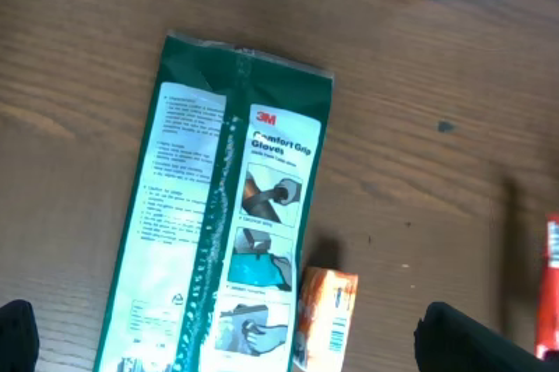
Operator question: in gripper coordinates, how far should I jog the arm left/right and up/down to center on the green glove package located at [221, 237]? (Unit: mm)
Shift 2 mm left and 113 mm down.
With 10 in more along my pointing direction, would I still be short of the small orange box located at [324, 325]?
No.
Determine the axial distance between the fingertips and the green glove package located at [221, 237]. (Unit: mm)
195 mm ahead.
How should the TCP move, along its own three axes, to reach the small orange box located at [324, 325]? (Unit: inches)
Move 2.8 in right, 6.6 in down and 6.5 in forward.
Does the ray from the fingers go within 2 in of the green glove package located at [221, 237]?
No.
